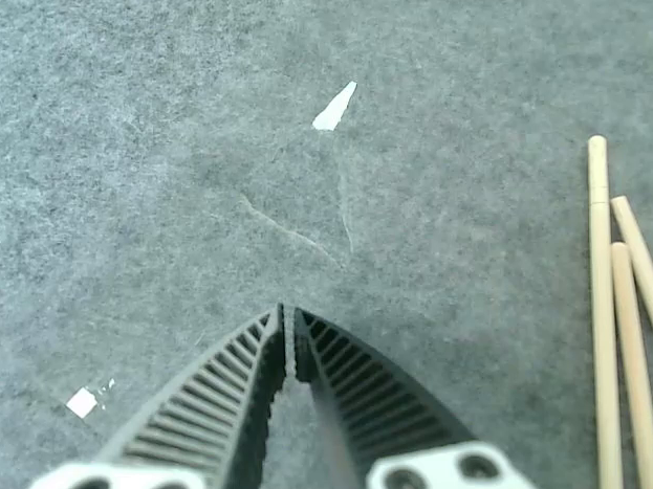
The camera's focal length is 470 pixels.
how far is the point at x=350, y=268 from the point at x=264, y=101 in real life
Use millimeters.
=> 73
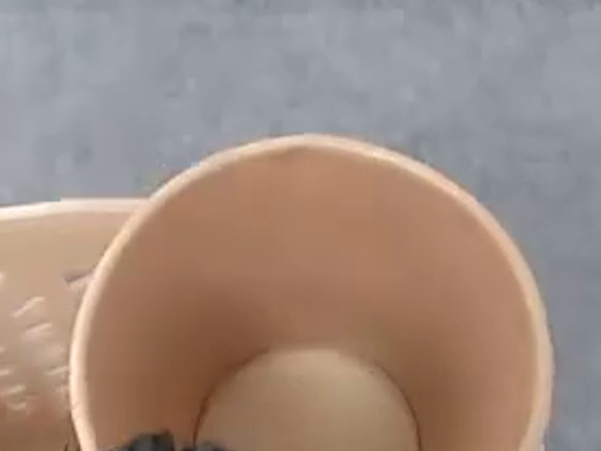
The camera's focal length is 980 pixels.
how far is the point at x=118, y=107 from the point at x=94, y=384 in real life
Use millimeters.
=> 240
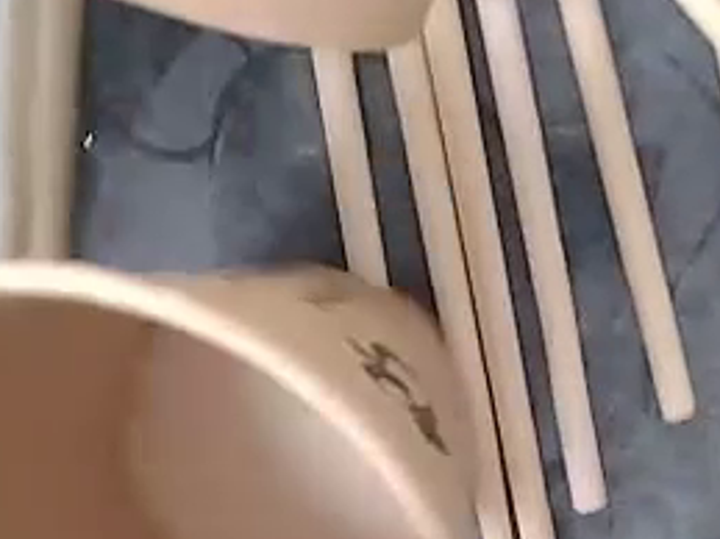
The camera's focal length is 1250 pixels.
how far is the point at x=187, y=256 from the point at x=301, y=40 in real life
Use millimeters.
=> 69
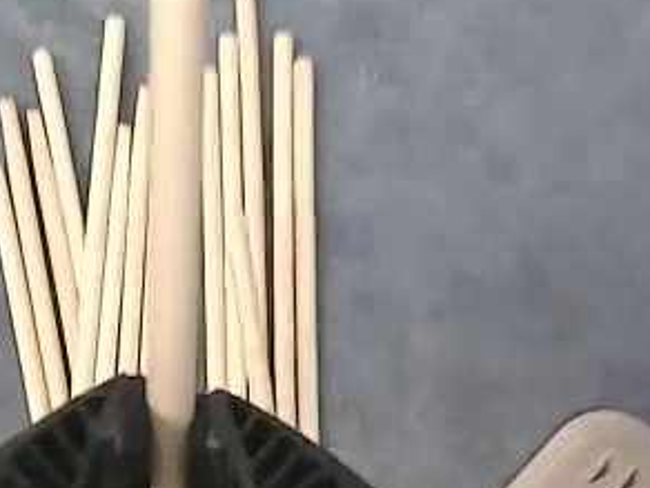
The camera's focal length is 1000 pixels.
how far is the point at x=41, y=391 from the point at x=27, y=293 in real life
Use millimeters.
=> 28
